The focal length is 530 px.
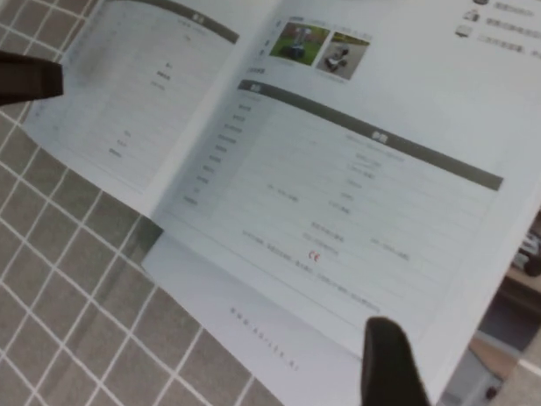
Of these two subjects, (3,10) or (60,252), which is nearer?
(60,252)

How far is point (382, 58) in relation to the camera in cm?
33.2

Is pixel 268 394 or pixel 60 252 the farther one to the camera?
pixel 60 252

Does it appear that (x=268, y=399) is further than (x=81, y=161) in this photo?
No

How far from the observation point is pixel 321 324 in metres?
0.30

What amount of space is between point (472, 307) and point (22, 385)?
32.8 cm

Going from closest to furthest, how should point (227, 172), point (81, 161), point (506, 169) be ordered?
point (506, 169) < point (227, 172) < point (81, 161)

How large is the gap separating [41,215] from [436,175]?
0.33m

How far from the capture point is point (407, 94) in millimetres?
318

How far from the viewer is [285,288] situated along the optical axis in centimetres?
31.6

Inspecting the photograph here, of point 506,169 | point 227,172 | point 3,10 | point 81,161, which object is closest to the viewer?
point 506,169

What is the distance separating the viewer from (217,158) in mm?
362

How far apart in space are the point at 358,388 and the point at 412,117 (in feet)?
0.51

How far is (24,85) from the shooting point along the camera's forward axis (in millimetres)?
356

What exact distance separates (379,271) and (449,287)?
3.8cm

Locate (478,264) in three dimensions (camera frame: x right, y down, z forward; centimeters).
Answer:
(10.6, 3.1, 27.3)

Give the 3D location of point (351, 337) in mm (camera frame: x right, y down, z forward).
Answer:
(44, 73, 289)

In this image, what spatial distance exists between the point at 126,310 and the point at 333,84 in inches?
8.30

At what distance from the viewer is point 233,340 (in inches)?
12.59

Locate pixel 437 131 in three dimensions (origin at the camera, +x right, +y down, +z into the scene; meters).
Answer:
(0.094, -0.040, 0.304)

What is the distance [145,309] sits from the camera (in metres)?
0.37

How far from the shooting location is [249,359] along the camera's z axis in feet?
1.03

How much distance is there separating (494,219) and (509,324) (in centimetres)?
5.3
